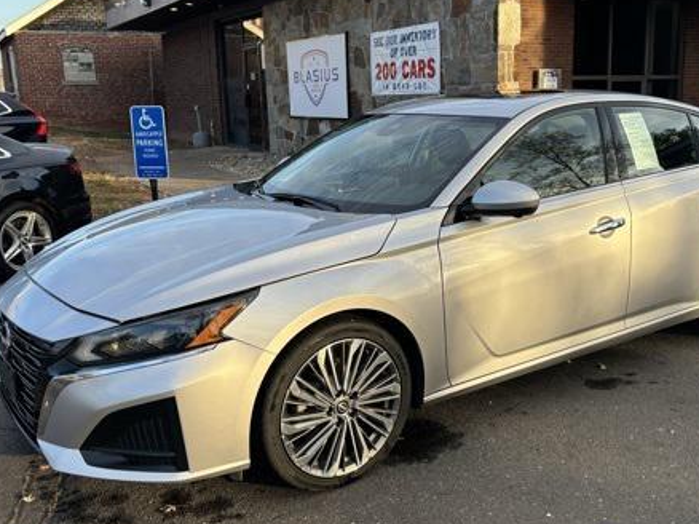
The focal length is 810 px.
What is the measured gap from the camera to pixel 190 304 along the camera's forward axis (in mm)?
3023

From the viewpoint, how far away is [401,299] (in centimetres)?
337

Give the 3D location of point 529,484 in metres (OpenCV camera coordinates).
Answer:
(0.75, 0.93, 3.34)

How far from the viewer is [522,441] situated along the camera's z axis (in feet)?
12.3

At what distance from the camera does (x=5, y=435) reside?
407 centimetres

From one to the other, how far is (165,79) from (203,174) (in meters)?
13.1

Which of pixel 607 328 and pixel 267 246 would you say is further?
pixel 607 328

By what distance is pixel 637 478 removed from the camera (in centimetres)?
334

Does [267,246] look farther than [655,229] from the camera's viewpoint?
No

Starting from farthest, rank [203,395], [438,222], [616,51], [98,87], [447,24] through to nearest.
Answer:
[98,87] > [616,51] > [447,24] > [438,222] > [203,395]

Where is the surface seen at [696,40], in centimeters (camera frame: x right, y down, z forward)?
(765, -487, 1751)

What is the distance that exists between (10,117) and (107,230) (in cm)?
827

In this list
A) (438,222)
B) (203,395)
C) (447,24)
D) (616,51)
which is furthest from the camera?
(616,51)

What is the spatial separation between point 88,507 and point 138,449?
540mm

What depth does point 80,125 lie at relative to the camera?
95.2 feet

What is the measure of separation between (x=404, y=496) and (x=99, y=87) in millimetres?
28432

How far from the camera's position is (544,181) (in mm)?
3960

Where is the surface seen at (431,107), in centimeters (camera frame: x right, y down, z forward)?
(46, -86, 449)

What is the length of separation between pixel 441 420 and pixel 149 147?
16.4 ft

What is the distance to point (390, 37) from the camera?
41.5 ft

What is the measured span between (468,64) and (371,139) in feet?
22.7

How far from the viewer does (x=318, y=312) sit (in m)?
3.16

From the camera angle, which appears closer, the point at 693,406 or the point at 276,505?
the point at 276,505
